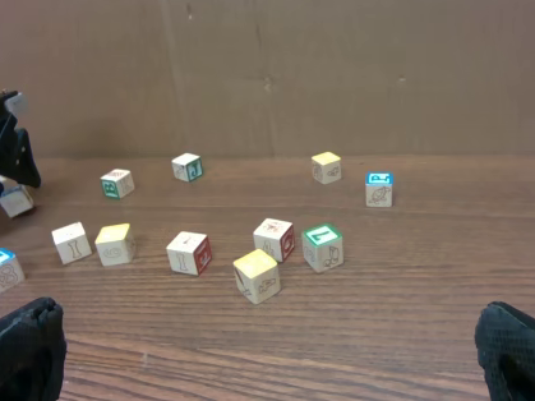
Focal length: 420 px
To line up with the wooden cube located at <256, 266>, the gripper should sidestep left.
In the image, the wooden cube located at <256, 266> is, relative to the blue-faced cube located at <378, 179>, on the left.
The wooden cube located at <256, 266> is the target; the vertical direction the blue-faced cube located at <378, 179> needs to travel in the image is down.
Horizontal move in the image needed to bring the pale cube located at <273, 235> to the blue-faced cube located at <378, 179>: right.
